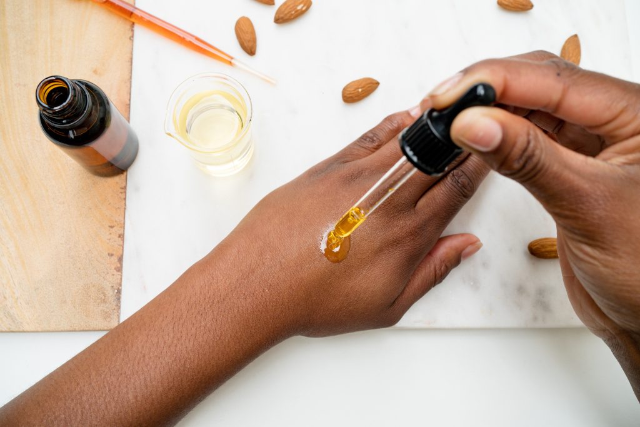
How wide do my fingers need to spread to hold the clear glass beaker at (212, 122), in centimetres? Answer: 4.8 cm
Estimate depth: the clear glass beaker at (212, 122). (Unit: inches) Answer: 14.1 in
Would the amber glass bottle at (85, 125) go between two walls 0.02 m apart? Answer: no
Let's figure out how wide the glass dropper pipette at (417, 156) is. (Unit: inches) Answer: 0.8 in
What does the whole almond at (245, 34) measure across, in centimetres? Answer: 1.2 cm
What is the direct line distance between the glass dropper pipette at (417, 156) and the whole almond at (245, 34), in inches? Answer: 6.8 in
